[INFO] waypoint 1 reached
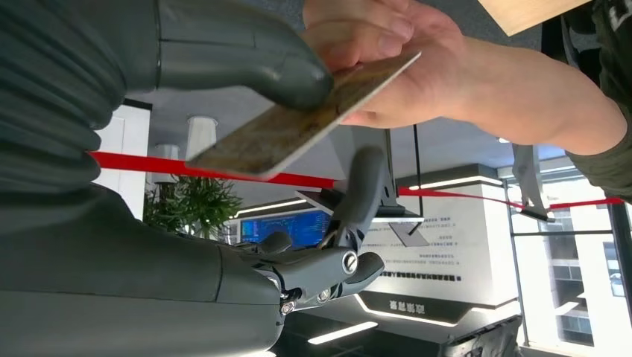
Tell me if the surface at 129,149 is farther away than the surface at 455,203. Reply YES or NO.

NO

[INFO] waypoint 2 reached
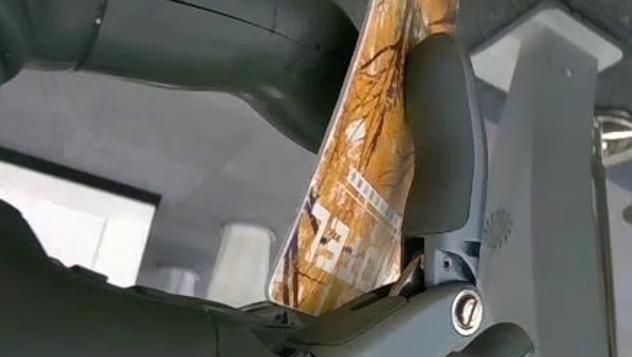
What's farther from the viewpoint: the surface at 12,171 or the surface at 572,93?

The surface at 12,171

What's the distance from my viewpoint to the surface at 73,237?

Around 2.59 m

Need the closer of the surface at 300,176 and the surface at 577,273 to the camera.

The surface at 577,273

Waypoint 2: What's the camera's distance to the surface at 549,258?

Around 1.23 m

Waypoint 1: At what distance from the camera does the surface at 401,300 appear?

Around 5.71 m

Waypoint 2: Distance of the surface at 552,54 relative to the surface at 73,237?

Around 1.97 m

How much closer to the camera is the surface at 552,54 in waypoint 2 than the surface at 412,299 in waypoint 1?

4.14 m

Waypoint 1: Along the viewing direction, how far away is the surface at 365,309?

Around 6.16 m

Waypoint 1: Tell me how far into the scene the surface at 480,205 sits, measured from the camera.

Around 5.01 m

